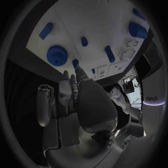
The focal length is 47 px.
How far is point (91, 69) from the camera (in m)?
0.225
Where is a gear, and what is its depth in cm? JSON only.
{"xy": [56, 55], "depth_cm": 10.1}
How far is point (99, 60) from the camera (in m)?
0.172
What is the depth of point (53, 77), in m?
0.227
